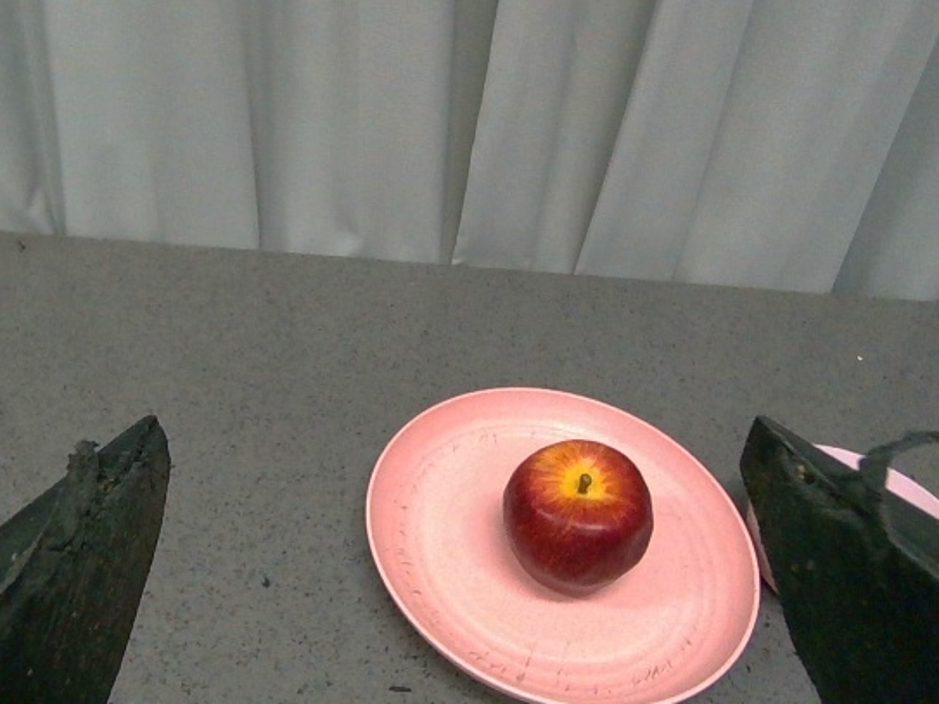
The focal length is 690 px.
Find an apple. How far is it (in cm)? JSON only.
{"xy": [576, 512], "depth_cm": 35.9}
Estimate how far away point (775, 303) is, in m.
0.689
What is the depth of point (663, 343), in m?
0.621
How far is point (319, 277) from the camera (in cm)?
68.4
